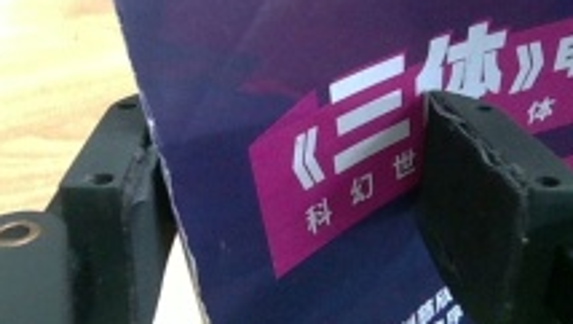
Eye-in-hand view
- closer: the spot at pixel (381, 140) or the spot at pixel (76, 100): the spot at pixel (381, 140)
- camera proximity the spot at pixel (469, 65) vs the spot at pixel (12, 196): the spot at pixel (469, 65)
- the spot at pixel (424, 68) distance from viewpoint: 9.8 cm
